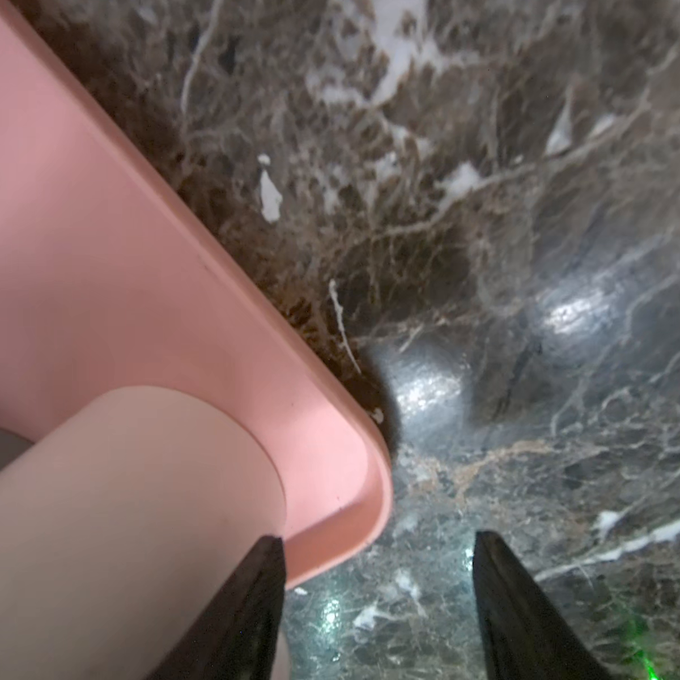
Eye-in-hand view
| pre-approach fingertip alignment for the pink tray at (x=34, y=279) | 10.2 centimeters left; 5.1 centimeters up. |
| approach-axis distance from the fingertips to the pink tray | 4.8 centimeters. |
